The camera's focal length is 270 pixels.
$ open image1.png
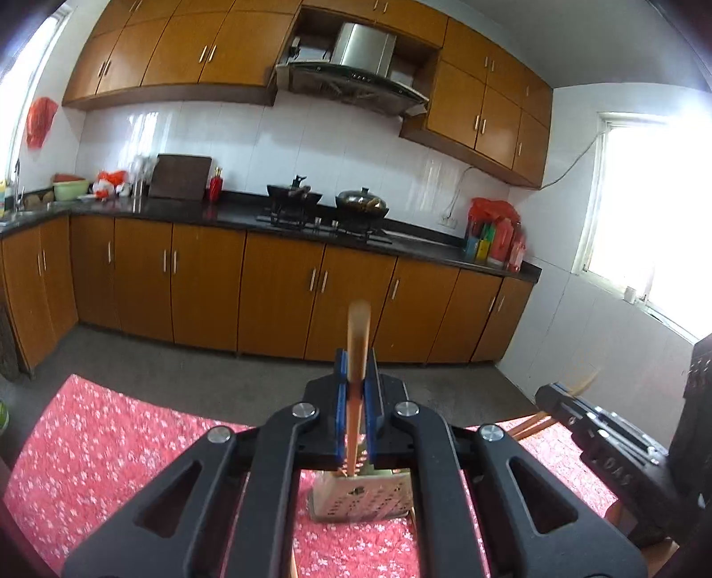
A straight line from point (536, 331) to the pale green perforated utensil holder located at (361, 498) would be 6.4 feet long.
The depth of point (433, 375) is 5.7 feet.
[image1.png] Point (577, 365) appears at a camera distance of 4.2 feet.
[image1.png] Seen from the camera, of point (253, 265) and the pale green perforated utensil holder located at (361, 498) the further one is point (253, 265).
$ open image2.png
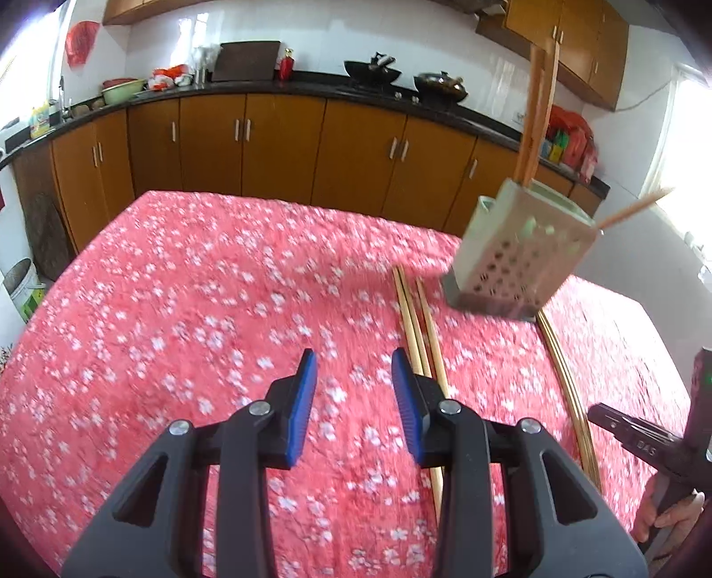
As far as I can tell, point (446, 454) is 0.2 feet from the camera.
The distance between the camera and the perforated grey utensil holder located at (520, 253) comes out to 0.7 feet.
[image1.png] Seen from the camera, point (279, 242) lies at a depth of 4.0 feet.
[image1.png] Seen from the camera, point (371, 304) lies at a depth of 4.8 feet.
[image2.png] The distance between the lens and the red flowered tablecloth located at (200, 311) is 0.7 feet.
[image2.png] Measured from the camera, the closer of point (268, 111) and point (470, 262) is point (470, 262).
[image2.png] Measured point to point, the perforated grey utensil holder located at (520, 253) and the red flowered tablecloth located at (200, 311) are 0.9 feet apart.
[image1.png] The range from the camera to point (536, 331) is 5.5 feet.
